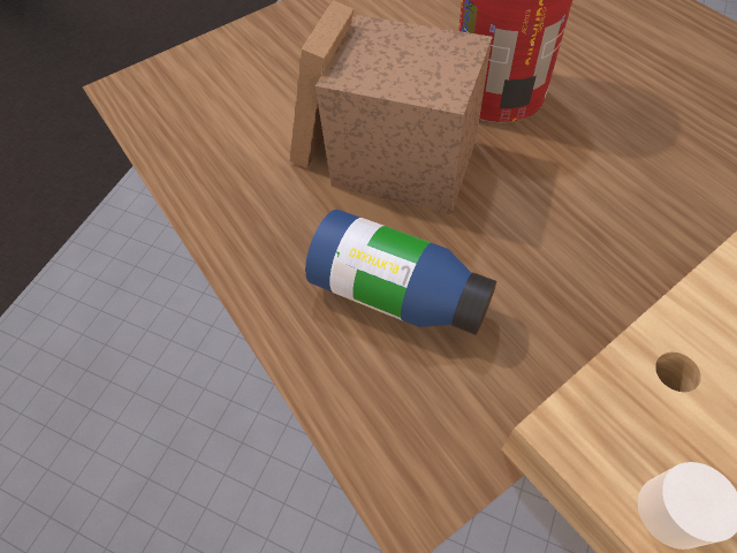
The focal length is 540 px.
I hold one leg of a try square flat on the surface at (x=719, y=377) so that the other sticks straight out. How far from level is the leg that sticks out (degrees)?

90 deg.

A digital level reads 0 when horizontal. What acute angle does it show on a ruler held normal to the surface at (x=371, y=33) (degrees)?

90 deg.

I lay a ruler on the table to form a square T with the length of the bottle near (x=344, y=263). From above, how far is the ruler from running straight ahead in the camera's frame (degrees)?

26 deg.

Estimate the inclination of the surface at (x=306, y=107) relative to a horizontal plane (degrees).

90 deg.

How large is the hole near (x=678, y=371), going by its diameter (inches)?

0.7 in.

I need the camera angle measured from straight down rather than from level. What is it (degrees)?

32 deg.

